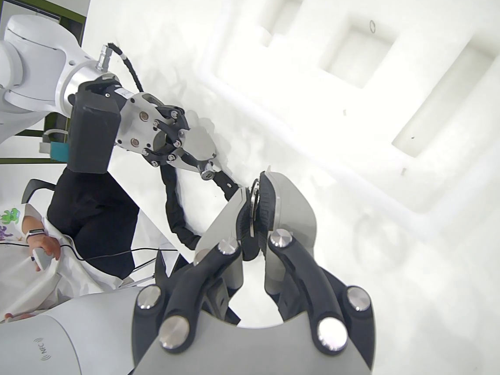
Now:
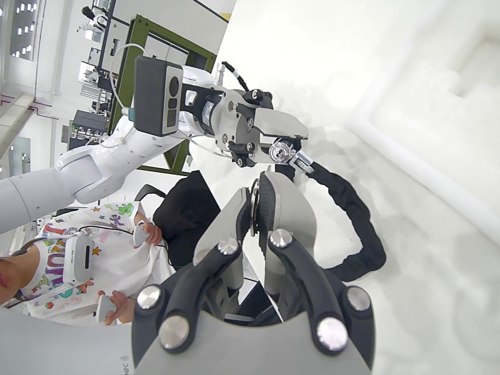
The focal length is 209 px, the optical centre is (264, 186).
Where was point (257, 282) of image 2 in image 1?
[180, 253]
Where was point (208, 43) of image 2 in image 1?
[82, 7]
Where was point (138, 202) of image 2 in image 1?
[25, 204]
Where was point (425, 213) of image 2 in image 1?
[268, 143]
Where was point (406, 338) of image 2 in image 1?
hidden
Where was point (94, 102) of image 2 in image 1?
out of view
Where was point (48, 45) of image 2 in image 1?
out of view
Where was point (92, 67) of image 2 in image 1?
out of view
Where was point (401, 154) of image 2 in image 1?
[236, 97]
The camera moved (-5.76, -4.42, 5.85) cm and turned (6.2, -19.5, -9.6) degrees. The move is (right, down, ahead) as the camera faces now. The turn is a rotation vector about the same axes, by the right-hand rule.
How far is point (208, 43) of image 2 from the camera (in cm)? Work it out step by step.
Same point in image 1: (82, 7)
Lens distortion: too large to triangulate
Depth by eye ~ 150.1 cm
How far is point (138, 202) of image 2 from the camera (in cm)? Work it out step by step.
Same point in image 1: (25, 204)
Lens distortion: too large to triangulate
Depth by eye ~ 90.0 cm
